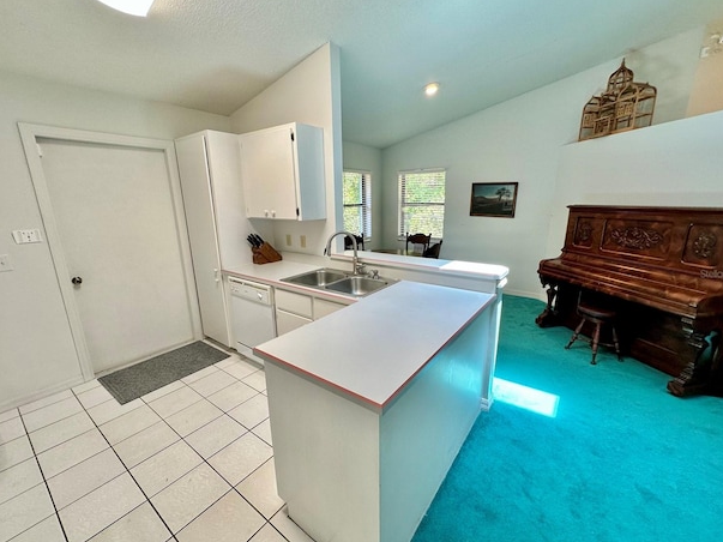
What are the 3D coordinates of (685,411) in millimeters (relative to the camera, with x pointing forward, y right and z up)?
(2126, 2362, -1029)

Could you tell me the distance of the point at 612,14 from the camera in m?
2.51

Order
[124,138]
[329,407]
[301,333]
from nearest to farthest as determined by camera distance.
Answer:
[329,407], [301,333], [124,138]

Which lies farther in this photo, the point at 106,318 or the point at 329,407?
the point at 106,318

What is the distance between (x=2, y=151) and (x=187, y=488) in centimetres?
260

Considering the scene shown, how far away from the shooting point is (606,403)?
2223 mm

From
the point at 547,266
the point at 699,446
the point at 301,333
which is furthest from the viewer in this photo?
the point at 547,266

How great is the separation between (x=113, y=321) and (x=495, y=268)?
11.3 ft

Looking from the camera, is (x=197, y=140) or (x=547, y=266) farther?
(x=547, y=266)

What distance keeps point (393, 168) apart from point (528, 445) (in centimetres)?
496

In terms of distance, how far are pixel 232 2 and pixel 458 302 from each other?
2.27 metres

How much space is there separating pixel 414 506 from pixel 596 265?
2741 millimetres

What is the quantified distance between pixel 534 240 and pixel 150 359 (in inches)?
199

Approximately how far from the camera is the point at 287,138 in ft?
7.98

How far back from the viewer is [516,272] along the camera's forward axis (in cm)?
461

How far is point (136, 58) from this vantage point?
212 centimetres

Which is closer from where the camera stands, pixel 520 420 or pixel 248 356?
pixel 520 420

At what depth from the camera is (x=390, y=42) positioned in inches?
95.7

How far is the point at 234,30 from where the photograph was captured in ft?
6.62

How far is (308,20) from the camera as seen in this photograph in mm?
2063

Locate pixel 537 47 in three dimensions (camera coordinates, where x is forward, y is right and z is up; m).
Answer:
(2.86, 1.71, 2.17)

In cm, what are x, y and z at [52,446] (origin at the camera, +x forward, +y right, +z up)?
(192, -203, -115)

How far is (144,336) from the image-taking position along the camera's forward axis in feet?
9.88
